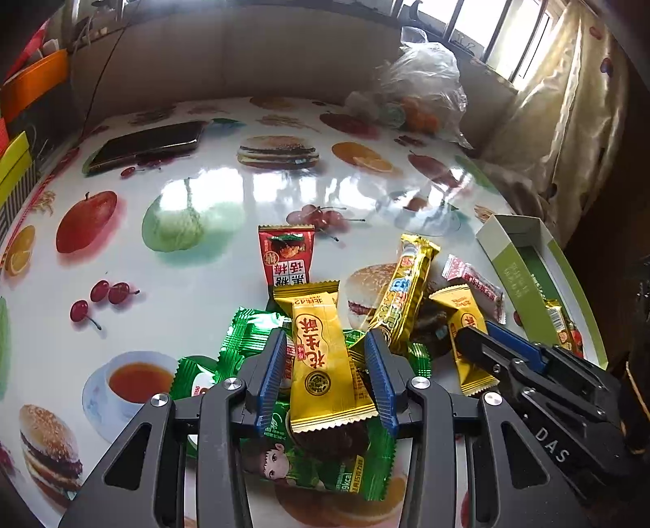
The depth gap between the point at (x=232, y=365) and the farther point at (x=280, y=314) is 2.6 centimetres.
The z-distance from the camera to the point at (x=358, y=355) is 11.6 centimetres.
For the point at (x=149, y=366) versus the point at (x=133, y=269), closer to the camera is the point at (x=149, y=366).
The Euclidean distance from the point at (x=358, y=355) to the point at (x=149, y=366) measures 12.3 centimetres.
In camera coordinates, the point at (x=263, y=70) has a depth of 34.1 centimetres.
